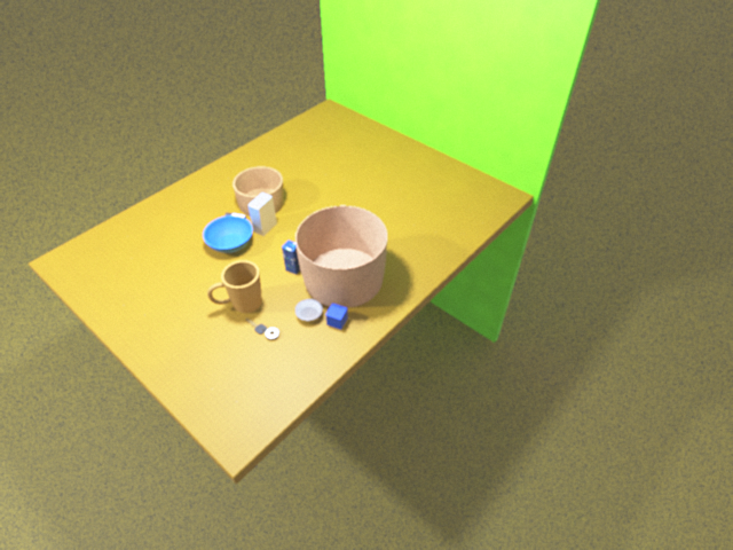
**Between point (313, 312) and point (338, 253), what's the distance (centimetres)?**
Around 18 cm.

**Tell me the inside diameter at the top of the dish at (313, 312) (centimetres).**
Around 5 cm.

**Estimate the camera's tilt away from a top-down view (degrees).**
Around 43 degrees.

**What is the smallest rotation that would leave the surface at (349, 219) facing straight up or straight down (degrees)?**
Around 89 degrees.

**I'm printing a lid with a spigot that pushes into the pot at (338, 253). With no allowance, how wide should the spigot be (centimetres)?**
Around 18 cm.

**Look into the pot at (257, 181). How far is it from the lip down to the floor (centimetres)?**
Around 6 cm.

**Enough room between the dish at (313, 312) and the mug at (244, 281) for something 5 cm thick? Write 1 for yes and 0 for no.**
1

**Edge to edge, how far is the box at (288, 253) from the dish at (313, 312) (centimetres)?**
Around 9 cm.

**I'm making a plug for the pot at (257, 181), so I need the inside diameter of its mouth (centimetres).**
Around 11 cm.

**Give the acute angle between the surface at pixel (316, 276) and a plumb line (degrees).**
Around 2 degrees.

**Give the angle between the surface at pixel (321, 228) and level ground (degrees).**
Around 88 degrees.

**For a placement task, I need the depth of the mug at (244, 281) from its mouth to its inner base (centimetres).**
Around 9 cm.

